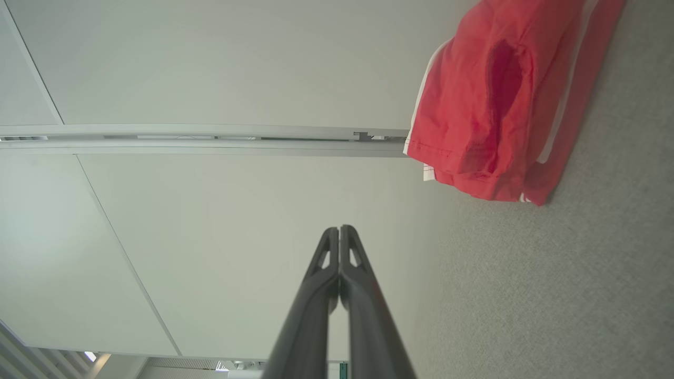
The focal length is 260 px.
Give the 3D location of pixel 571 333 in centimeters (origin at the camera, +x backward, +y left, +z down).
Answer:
(-16.3, -15.6, 8.2)

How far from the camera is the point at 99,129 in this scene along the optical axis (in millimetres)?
693

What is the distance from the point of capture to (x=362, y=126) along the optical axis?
2.116 feet

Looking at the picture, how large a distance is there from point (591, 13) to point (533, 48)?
56 mm

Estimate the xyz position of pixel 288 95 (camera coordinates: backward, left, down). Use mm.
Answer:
(-621, 114, -277)

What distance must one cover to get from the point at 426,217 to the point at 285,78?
0.521 metres

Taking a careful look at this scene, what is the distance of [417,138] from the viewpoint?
0.285 meters

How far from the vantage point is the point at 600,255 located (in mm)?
147

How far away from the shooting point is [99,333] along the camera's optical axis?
1225mm

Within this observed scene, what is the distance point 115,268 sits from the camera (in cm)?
97.6

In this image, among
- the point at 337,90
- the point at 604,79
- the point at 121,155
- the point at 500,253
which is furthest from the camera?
the point at 121,155

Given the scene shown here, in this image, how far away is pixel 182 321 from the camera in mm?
1099

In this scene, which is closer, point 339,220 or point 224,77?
point 224,77

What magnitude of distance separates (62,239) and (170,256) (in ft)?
1.397

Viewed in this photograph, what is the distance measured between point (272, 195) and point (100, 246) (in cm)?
71.8

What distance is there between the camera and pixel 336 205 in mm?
756

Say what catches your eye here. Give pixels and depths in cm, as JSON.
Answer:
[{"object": "folded red garment", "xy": [500, 100], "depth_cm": 16.6}]

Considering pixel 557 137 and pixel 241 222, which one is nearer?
pixel 557 137
